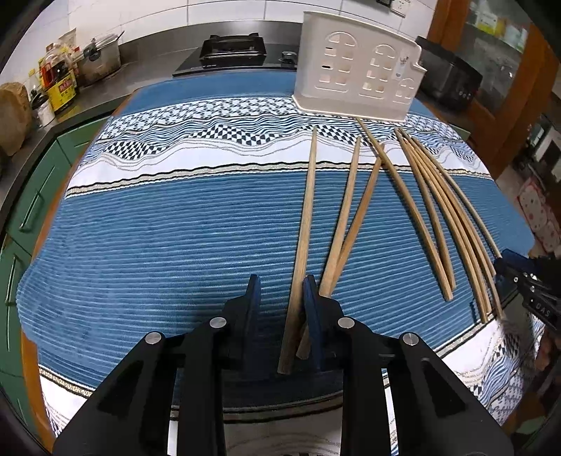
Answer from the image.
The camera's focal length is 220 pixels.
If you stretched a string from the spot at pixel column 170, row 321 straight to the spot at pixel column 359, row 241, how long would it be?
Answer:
14.6 cm
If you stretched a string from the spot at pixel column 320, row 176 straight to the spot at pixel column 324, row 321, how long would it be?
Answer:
14.2 cm
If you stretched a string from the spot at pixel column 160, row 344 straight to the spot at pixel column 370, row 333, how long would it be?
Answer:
7.9 cm
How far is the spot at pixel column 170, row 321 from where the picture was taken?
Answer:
11.3 cm
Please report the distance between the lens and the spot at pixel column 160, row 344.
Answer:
6.2 cm
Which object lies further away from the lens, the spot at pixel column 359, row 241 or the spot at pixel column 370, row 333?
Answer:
the spot at pixel column 359, row 241
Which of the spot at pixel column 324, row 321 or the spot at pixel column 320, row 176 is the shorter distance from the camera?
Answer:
the spot at pixel column 324, row 321
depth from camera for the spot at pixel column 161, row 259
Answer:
13.5 cm
